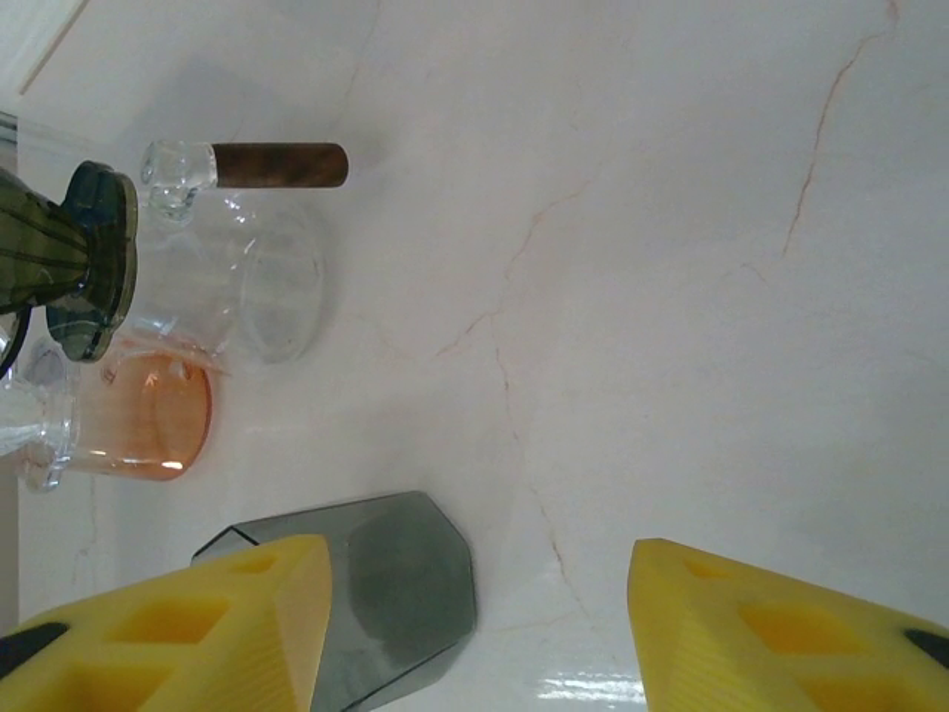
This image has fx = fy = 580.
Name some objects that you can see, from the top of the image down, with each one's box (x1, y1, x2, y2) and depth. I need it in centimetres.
1. clear glass teapot: [0, 142, 348, 375]; 31.8 cm
2. green glass coffee dripper: [0, 162, 138, 377]; 25.5 cm
3. gray glass container: [193, 492, 476, 712]; 23.5 cm

